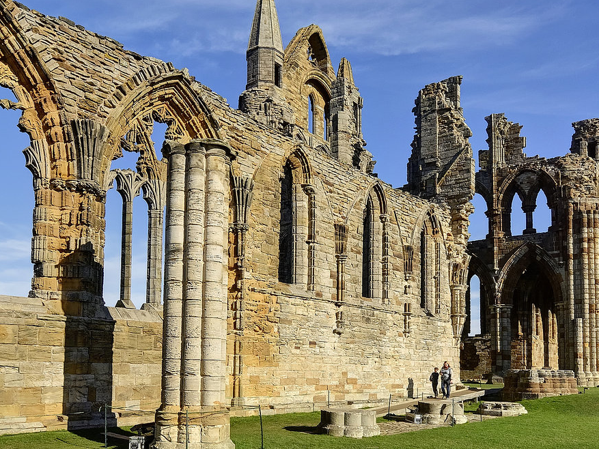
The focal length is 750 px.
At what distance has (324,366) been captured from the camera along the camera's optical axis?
61.1 ft

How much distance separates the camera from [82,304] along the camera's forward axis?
12791mm

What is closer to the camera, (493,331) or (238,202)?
(238,202)

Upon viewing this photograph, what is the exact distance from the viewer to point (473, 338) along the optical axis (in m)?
38.3

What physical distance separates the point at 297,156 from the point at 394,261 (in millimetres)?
5694

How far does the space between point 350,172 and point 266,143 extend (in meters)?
3.87

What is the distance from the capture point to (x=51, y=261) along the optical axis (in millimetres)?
12733

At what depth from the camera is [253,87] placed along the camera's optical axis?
23424 millimetres

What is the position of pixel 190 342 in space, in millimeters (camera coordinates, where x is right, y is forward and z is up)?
(-1526, 10625, -1661)

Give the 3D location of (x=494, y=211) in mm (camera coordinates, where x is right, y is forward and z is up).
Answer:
(10028, 38197, 649)

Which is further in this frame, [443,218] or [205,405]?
[443,218]

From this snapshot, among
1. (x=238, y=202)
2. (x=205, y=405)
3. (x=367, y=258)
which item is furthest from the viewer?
(x=367, y=258)

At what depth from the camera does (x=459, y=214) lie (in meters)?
27.5

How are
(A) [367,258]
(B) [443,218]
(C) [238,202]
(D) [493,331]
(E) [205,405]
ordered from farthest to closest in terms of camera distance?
(D) [493,331] > (B) [443,218] > (A) [367,258] > (C) [238,202] > (E) [205,405]

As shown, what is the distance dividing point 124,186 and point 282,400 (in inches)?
238

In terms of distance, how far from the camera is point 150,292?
16.3m

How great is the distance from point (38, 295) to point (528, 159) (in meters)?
30.2

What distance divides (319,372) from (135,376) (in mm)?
5809

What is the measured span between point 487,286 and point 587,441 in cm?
2558

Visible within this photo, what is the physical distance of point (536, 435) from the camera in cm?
1328

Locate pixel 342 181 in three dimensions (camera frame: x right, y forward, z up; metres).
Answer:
(1.18, 20.40, 1.18)

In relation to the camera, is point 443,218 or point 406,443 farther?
point 443,218

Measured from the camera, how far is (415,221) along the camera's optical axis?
80.3 ft
